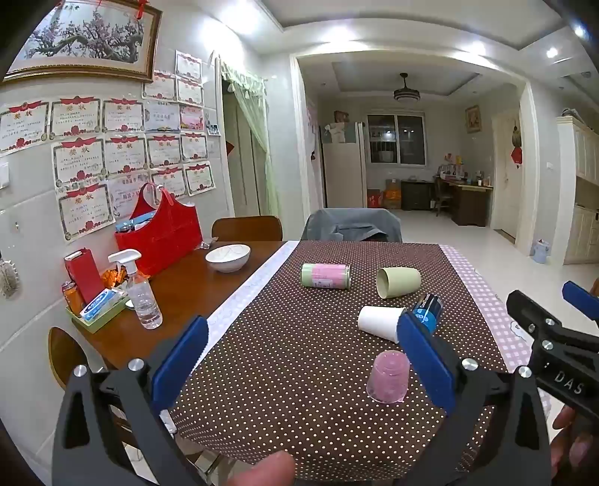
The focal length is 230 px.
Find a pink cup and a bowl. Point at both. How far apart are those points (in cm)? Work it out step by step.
Pink cup: pixel (389, 375), depth ≈ 27.1 cm
Bowl: pixel (217, 257), depth ≈ 81.7 cm
Gap in the image plane ≈ 45.9 cm
Depth gap = 81.7 - 27.1 = 54.6 cm
Distance = √(gap in the image plane² + depth gap²) = √(45.9² + 54.6²) = 71.3 cm
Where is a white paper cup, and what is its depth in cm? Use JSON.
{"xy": [379, 321], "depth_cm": 41.0}
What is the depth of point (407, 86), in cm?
328.3
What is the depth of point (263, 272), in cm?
74.9
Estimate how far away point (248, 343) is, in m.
0.449
